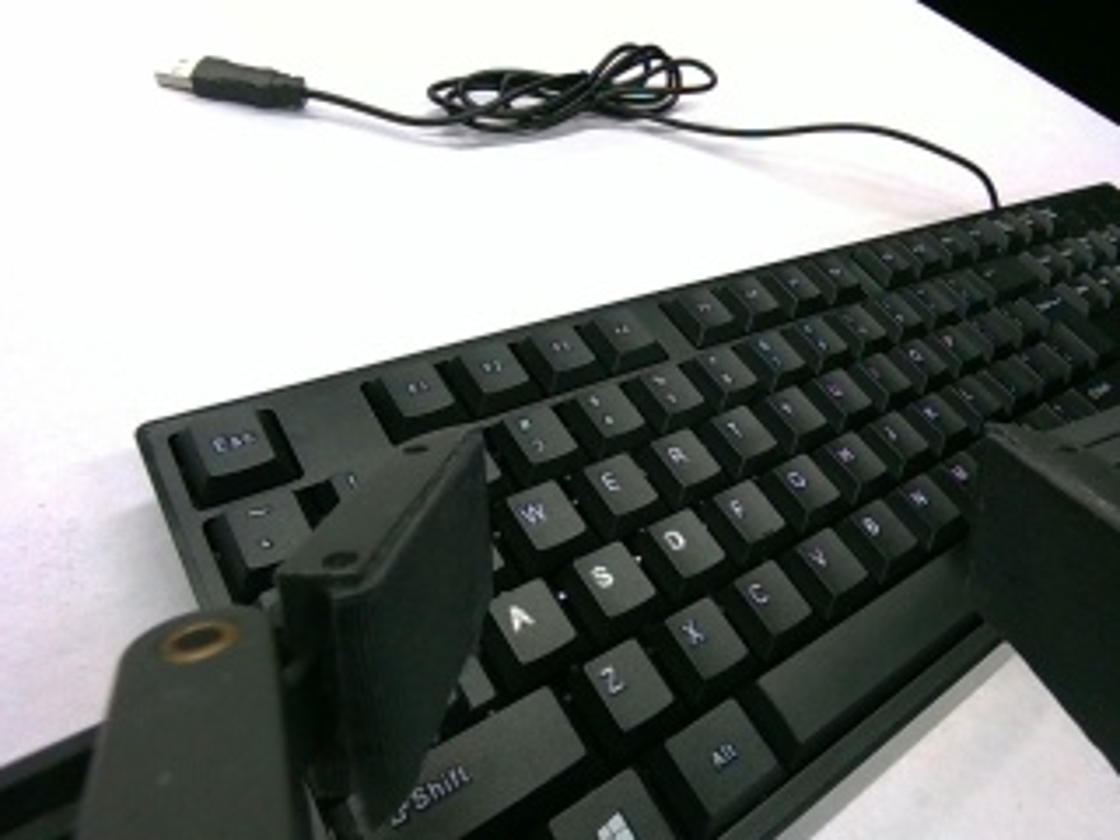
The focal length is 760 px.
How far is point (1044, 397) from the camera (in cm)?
24.5
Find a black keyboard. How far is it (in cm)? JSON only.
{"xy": [729, 421], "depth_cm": 18.9}
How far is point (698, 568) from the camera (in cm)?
15.9
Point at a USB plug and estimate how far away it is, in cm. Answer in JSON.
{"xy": [222, 78], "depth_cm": 25.7}
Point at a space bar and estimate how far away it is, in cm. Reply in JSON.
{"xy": [827, 684], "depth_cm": 15.2}
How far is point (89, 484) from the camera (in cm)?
15.7
